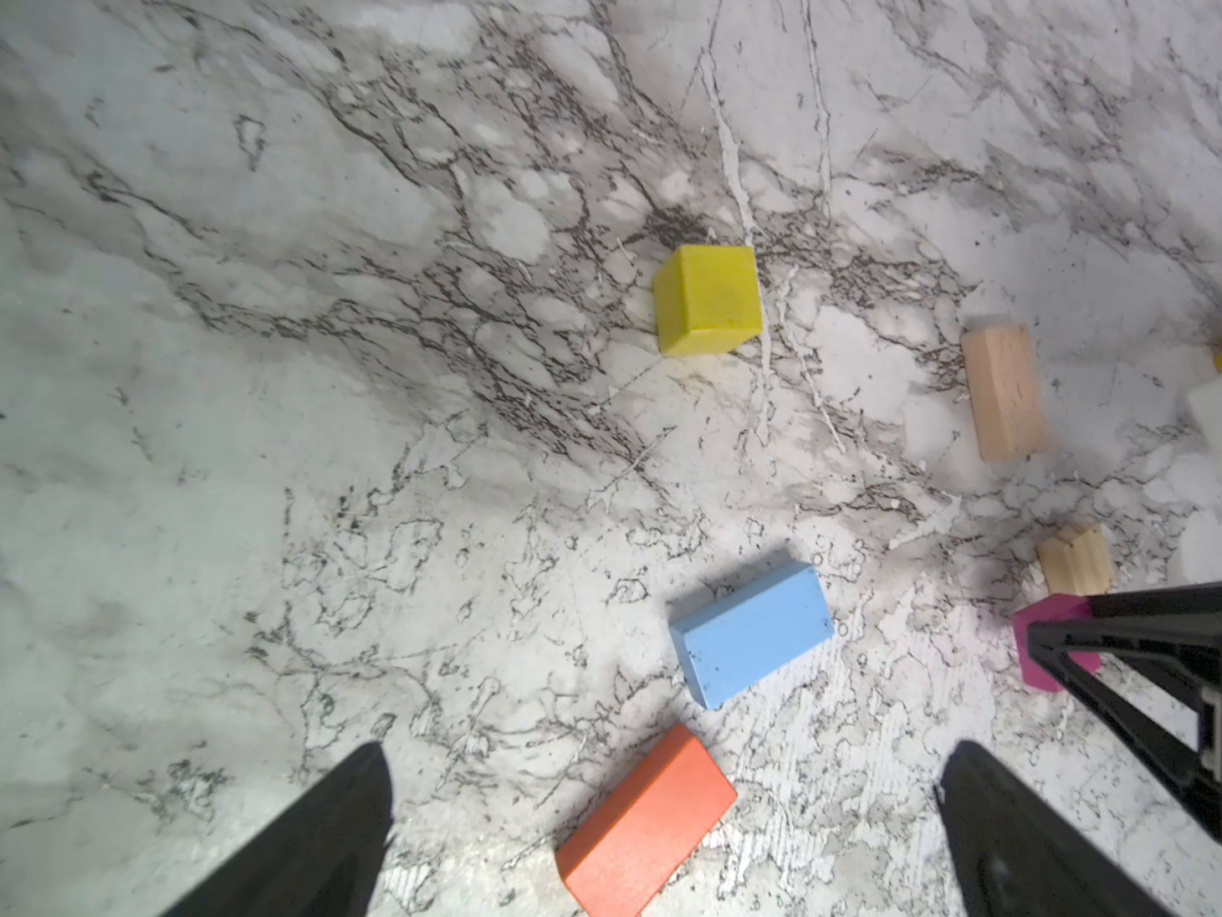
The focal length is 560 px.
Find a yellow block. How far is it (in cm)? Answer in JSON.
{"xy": [708, 291], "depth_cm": 19.7}
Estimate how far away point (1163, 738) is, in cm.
19.3
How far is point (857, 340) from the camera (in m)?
0.255
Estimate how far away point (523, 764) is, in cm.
19.3
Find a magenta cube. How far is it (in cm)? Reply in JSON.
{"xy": [1060, 608], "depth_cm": 23.8}
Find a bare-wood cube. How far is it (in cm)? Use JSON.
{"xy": [999, 354], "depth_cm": 26.5}
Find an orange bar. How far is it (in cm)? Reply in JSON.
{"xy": [631, 846], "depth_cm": 18.9}
